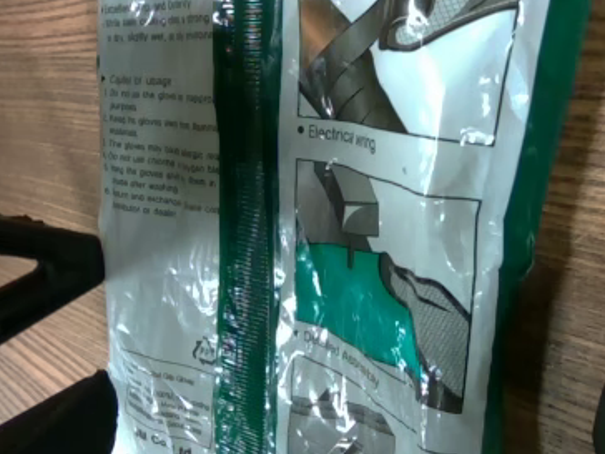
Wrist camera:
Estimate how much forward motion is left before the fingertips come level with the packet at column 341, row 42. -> 2.3 cm
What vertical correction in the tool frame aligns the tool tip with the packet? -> 5.8 cm up
